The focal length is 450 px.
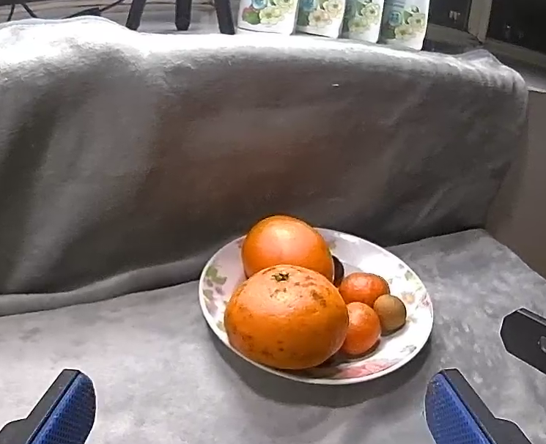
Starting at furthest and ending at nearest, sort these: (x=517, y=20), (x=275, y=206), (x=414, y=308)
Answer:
(x=517, y=20), (x=275, y=206), (x=414, y=308)

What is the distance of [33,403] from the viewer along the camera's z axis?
246 millimetres

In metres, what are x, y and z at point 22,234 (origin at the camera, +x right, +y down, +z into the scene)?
(-0.195, 0.008, 0.312)

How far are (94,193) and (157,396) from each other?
0.151 metres

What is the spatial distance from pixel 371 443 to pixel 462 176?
0.318 meters

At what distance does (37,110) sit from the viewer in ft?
0.884

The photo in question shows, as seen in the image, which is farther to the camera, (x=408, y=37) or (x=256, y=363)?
(x=408, y=37)

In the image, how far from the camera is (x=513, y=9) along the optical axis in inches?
52.60

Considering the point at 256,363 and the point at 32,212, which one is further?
the point at 32,212

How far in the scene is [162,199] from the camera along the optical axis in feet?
1.100

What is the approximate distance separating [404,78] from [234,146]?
16.6 cm

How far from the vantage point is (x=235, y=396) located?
0.279m

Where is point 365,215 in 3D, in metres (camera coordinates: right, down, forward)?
(0.090, -0.007, 0.434)

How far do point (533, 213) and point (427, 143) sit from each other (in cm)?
29.2

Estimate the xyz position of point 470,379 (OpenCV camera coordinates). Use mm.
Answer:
(151, 117, 304)

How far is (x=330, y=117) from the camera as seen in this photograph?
1.206ft

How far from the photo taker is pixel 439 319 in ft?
1.197

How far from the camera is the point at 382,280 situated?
0.347 metres

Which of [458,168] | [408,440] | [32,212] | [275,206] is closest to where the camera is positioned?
[408,440]

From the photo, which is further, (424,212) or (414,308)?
(424,212)

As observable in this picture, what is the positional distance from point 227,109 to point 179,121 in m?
0.039

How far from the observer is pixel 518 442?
7.8cm

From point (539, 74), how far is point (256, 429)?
183.3 centimetres
